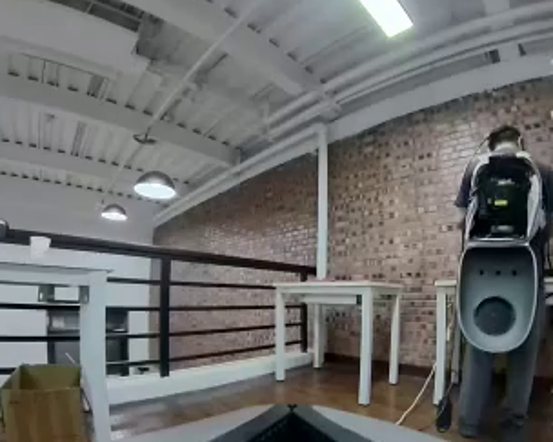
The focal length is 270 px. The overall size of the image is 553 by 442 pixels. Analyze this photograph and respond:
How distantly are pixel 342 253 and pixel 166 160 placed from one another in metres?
3.537

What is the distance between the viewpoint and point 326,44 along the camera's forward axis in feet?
7.866

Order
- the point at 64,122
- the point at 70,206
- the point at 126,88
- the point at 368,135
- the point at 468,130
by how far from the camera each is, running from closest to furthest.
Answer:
the point at 468,130, the point at 368,135, the point at 126,88, the point at 64,122, the point at 70,206

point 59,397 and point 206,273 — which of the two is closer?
point 59,397

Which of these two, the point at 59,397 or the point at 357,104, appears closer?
the point at 59,397

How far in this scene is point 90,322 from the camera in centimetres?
70.9

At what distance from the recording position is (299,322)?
2483mm

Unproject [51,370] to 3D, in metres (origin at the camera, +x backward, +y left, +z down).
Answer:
(-0.941, 1.049, 0.619)

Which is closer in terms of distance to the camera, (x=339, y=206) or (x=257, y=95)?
(x=339, y=206)

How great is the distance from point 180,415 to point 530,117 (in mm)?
3062

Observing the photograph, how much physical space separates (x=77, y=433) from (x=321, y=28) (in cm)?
309.7

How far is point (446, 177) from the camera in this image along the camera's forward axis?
78.46 inches

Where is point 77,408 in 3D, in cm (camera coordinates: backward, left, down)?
(-72.4, 74.2, 63.0)

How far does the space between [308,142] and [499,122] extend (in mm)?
1953

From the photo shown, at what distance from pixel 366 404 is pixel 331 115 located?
2.740 meters

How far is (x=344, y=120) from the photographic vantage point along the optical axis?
2.857 m

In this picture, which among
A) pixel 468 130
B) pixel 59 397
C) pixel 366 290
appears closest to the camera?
pixel 59 397

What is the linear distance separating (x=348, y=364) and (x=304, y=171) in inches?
84.89

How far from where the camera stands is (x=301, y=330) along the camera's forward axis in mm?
2501

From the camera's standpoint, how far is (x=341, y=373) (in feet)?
6.371

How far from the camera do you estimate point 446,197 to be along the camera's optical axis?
1.963m

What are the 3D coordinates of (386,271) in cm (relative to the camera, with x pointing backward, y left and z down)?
(-220.0, -94.4, 41.6)

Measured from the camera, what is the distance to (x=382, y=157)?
2465mm
